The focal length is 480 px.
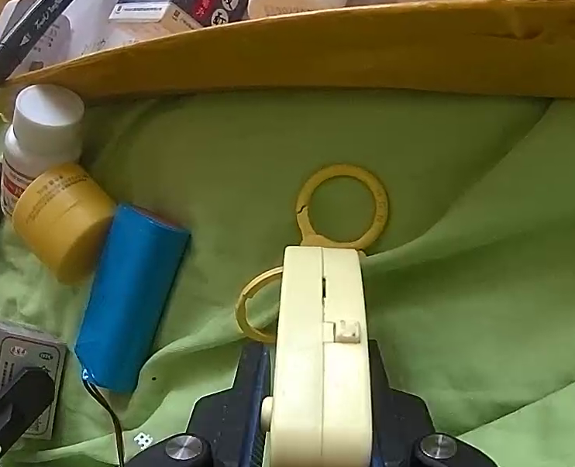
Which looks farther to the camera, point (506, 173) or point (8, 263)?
point (8, 263)

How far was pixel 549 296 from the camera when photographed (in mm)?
105

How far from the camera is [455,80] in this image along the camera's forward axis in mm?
116

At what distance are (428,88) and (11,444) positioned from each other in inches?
7.49

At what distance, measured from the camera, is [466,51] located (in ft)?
0.334

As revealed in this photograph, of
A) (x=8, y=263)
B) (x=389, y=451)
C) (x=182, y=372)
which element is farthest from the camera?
(x=8, y=263)

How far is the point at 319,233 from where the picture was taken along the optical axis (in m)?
0.140

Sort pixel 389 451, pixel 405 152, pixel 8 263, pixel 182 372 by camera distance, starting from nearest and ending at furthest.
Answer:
pixel 389 451 → pixel 405 152 → pixel 182 372 → pixel 8 263

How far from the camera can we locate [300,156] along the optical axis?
14.6 cm

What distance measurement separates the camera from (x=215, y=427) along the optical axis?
8.8 centimetres

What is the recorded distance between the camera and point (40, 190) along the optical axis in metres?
0.163

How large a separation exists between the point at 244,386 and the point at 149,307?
0.230 feet

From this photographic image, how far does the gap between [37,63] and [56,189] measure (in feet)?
0.317

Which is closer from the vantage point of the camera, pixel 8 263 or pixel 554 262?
pixel 554 262

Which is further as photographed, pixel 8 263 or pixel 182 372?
pixel 8 263

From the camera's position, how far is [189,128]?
17.0cm

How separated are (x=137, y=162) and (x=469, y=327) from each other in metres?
0.136

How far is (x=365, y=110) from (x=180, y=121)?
0.073 m

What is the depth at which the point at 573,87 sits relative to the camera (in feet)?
0.337

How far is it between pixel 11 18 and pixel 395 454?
0.842 feet

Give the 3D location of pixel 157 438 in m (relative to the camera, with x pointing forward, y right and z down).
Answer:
(0.148, -0.045, 0.070)

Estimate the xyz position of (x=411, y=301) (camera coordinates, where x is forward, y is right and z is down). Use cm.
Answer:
(12.4, 3.3, 1.8)

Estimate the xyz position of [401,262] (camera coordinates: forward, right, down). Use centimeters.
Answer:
(12.2, 3.0, 0.8)
